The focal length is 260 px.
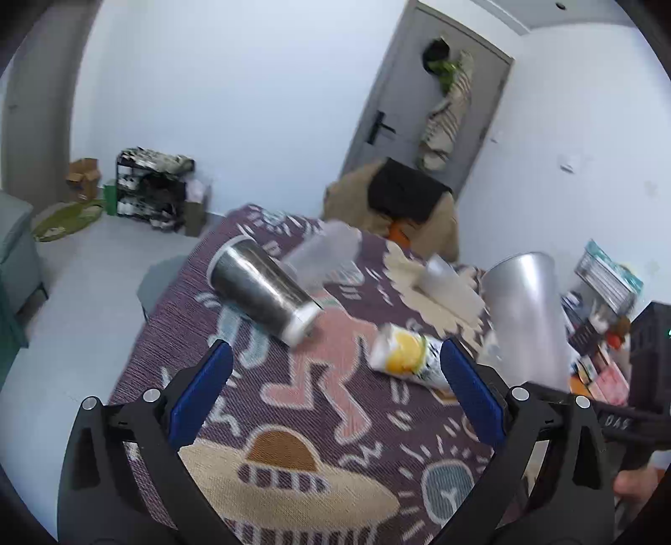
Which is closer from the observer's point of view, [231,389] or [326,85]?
[231,389]

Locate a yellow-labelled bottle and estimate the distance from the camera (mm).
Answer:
(409, 354), 289 mm

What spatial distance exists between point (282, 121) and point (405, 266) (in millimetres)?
1403

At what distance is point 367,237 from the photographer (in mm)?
567

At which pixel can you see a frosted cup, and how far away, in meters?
(327, 254), 0.447 meters

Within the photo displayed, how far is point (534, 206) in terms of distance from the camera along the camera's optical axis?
1034 mm

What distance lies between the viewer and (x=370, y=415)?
0.262 m

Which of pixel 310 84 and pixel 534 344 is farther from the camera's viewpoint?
pixel 310 84

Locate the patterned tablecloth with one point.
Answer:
(327,419)

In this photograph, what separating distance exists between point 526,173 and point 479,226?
0.497 m

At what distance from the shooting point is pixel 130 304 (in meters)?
1.033

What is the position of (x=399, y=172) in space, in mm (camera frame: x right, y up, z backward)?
(274, 408, -1016)

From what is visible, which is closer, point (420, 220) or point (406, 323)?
point (406, 323)

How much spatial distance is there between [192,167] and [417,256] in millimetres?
1641

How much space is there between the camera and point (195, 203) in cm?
152.3

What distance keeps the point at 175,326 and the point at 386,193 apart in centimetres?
93.7

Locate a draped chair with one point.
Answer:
[402,201]

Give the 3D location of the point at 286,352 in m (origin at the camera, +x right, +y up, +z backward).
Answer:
(-0.060, -0.103, -0.303)

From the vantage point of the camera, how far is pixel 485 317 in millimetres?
529

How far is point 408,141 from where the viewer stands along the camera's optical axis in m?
1.560

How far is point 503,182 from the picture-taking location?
50.90 inches

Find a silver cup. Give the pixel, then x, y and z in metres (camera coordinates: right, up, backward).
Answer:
(261,293), at (-0.084, -0.029, -0.289)
